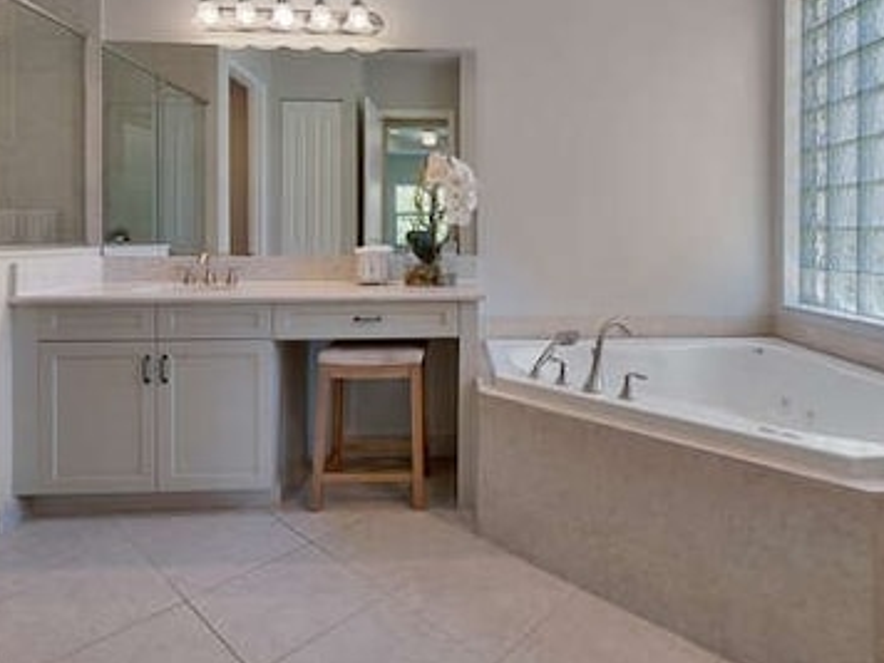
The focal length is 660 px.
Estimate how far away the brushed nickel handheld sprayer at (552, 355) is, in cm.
251.0
